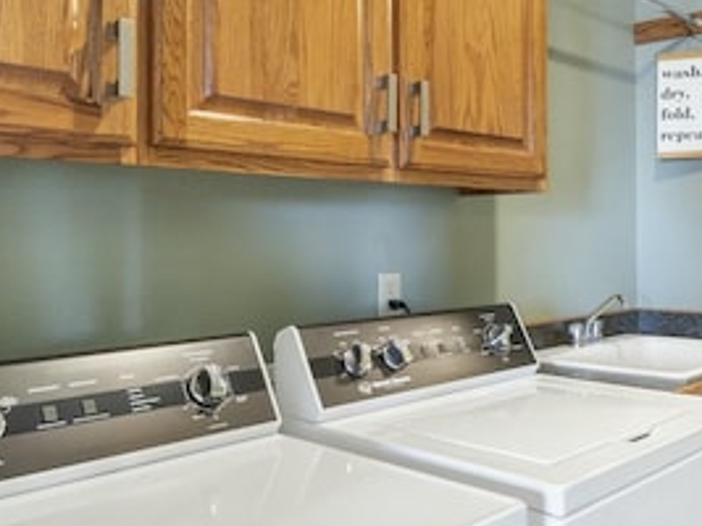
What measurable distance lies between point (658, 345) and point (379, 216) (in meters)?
1.06

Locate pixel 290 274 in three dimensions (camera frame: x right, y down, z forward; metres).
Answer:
(-0.11, 0.02, 1.74)

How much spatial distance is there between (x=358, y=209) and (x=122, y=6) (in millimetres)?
781

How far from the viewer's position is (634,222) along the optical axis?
8.42 feet

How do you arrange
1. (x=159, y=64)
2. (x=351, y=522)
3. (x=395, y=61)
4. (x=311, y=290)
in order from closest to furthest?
(x=351, y=522), (x=159, y=64), (x=395, y=61), (x=311, y=290)

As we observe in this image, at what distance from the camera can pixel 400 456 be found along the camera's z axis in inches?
49.5

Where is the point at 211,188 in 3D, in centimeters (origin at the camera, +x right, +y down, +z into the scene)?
(-26, -15, 163)

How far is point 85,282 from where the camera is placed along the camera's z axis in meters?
1.50

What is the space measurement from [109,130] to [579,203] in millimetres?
1591

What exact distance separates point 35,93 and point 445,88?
74 centimetres

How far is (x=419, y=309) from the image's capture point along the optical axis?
6.34 ft

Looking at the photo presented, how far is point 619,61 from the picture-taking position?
2.48m

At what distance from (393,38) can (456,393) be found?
75 cm

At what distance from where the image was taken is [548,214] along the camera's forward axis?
226 cm

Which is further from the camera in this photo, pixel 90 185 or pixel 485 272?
pixel 485 272

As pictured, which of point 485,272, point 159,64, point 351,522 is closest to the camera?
point 351,522

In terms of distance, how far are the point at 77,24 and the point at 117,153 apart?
183 mm

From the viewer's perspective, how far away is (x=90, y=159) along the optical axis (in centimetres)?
120

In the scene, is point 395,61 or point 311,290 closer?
point 395,61

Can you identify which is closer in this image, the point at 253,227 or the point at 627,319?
the point at 253,227

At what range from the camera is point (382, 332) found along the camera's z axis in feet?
5.20

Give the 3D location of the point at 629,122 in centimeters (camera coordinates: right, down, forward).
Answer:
(99, -50, 253)

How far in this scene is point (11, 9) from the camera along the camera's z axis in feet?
3.59
